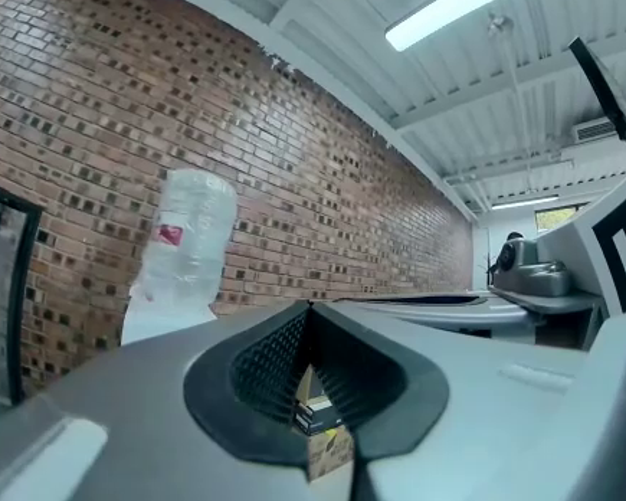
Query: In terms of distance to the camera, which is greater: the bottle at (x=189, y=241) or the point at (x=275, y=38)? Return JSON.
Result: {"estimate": "point at (x=275, y=38)"}
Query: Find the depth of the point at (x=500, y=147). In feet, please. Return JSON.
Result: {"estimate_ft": 7.1}
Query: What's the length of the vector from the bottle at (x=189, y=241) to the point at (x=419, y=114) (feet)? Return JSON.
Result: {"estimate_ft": 7.8}
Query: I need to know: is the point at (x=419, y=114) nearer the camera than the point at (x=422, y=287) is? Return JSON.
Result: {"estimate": true}
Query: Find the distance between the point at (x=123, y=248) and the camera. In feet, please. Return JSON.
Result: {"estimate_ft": 2.3}
